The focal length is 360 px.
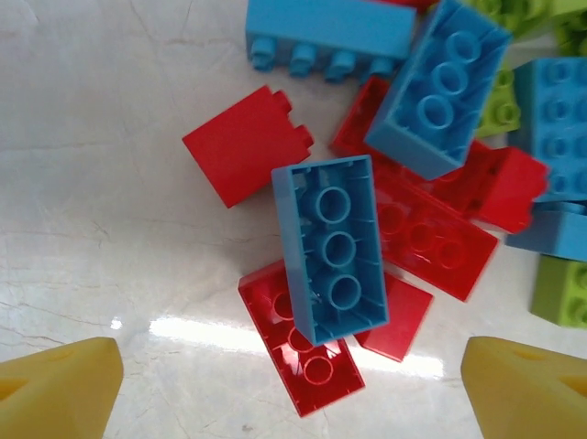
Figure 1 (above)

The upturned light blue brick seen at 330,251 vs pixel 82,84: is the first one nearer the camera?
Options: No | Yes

Yes

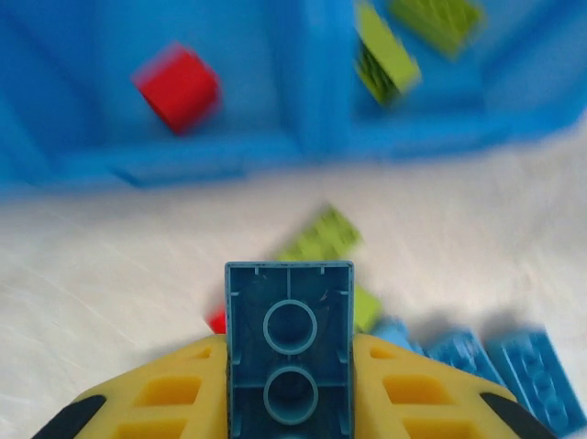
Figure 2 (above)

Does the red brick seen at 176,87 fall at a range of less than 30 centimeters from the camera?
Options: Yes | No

Yes

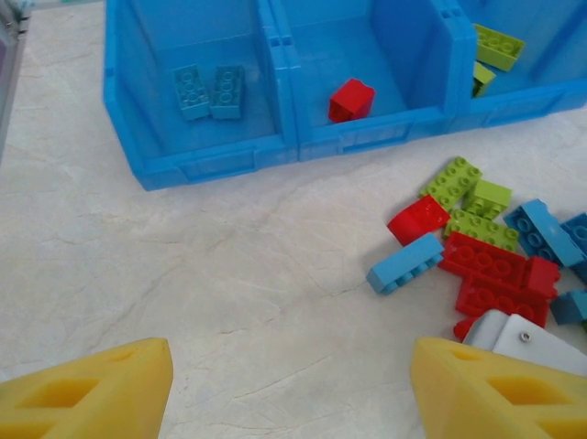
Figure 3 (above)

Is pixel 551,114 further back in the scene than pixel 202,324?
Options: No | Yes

Yes

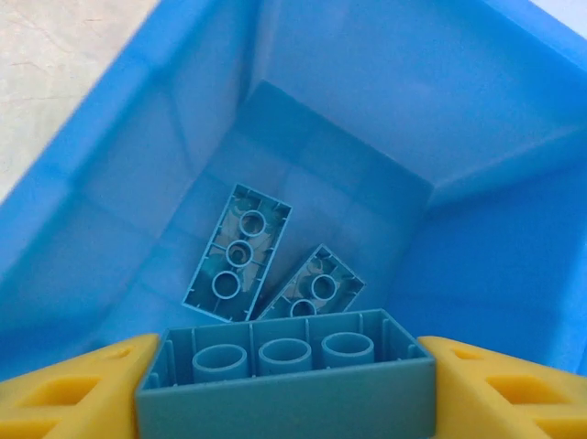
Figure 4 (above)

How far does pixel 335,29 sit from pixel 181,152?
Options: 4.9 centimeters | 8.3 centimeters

8.3 centimeters

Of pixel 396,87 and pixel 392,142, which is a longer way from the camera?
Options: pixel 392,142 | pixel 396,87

pixel 392,142

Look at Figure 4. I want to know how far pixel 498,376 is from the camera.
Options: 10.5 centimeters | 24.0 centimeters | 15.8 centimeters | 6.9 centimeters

6.9 centimeters

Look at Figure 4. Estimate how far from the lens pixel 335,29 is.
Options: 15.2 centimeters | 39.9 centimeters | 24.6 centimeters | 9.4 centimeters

15.2 centimeters

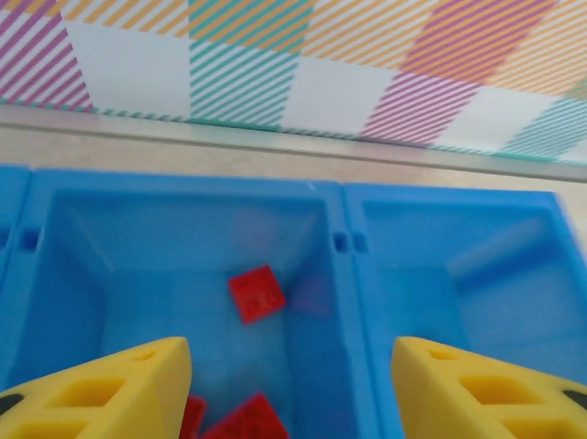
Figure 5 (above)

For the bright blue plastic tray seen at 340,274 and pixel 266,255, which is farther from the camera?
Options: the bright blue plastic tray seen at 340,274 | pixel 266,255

pixel 266,255

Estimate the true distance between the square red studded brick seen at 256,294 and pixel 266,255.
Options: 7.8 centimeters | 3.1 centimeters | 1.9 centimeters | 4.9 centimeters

3.1 centimeters

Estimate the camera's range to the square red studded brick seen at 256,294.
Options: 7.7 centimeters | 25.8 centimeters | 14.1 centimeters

25.8 centimeters

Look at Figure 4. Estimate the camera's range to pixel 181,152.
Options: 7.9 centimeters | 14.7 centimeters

14.7 centimeters

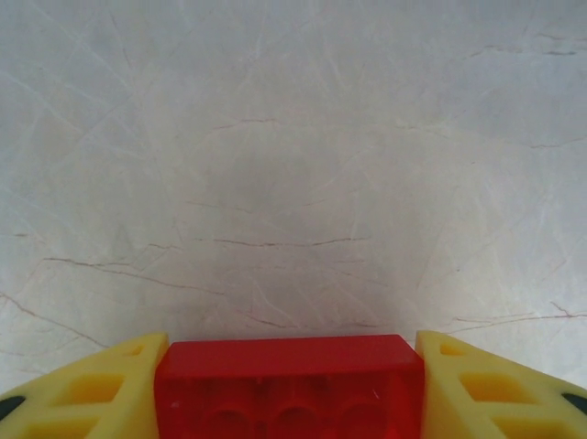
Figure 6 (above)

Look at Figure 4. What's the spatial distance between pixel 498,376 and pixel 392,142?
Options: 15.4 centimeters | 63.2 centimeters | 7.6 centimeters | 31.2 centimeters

15.4 centimeters

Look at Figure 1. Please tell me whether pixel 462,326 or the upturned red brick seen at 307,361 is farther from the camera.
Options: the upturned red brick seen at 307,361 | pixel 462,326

pixel 462,326

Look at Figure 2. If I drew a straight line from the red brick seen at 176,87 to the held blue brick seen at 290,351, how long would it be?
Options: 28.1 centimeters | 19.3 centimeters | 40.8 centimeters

19.3 centimeters

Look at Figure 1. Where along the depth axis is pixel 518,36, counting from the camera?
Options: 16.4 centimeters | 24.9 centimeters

16.4 centimeters

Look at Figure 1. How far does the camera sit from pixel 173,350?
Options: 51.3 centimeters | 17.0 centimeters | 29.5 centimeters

17.0 centimeters

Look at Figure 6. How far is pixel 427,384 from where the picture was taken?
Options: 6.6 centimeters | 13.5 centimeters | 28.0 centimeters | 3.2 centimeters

6.6 centimeters

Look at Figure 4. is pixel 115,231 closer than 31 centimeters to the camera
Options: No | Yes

Yes

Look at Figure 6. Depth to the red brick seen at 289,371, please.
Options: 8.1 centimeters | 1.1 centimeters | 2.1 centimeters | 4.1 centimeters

8.1 centimeters

